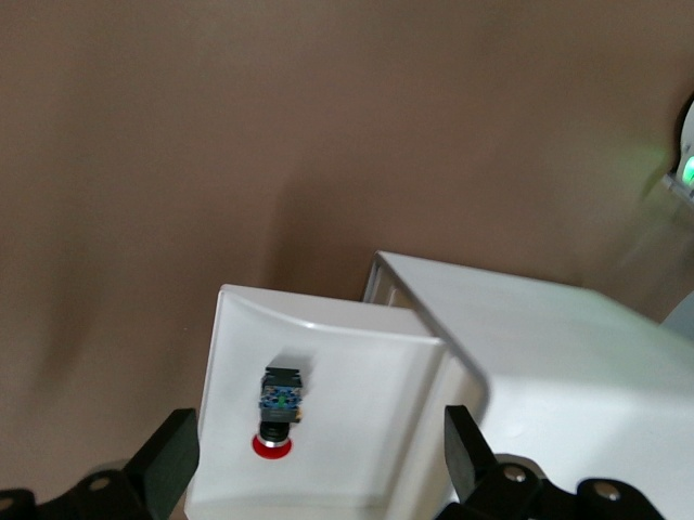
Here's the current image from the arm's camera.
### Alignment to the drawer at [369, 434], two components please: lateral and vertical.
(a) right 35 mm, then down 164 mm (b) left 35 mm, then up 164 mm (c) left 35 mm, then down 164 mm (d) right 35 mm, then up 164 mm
(a)

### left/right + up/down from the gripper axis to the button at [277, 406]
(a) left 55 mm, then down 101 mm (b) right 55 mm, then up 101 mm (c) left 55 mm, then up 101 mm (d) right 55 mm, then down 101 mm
(a)

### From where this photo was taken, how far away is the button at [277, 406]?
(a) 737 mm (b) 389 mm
(b)

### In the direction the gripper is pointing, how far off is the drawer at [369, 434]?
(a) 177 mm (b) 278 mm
(b)

